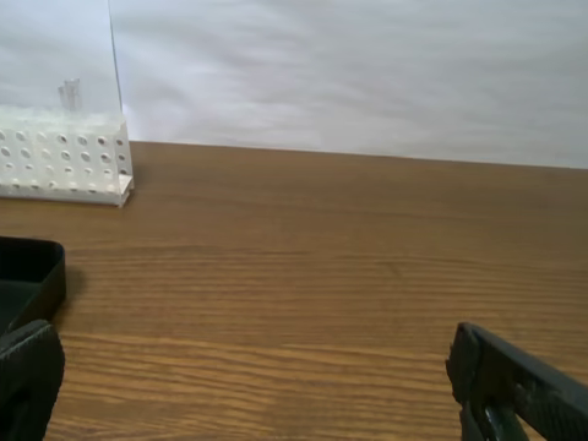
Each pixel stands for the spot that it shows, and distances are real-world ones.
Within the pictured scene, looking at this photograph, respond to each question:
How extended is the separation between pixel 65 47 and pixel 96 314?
0.414 metres

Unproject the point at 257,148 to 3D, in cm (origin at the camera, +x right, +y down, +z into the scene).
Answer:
(-5.7, -11.1, 62.0)

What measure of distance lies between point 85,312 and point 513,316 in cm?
36.4

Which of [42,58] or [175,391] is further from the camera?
[42,58]

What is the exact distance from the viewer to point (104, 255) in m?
0.371

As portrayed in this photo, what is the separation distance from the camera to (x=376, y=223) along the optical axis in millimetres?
473

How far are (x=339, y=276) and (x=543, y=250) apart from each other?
0.791 feet

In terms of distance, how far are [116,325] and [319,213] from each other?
25.9 cm

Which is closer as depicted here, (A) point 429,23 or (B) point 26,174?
(B) point 26,174

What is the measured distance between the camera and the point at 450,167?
63.1 cm

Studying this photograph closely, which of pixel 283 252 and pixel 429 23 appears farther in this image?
pixel 429 23

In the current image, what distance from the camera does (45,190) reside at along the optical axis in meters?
0.435

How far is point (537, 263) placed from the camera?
440 mm

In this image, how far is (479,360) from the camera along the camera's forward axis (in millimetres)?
89

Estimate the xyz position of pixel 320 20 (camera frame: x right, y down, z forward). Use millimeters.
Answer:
(33, -262, 531)

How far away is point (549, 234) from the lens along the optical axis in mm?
493

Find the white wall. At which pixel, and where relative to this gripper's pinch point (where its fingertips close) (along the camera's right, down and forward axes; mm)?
(379, 74), offset (126, -235, 475)

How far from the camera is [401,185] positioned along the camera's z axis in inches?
22.15
